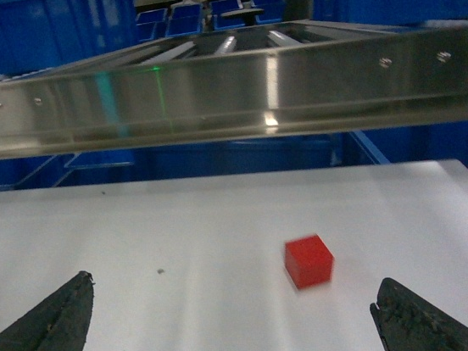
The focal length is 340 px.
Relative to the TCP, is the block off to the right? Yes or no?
yes

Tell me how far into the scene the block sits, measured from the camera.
31.9 cm

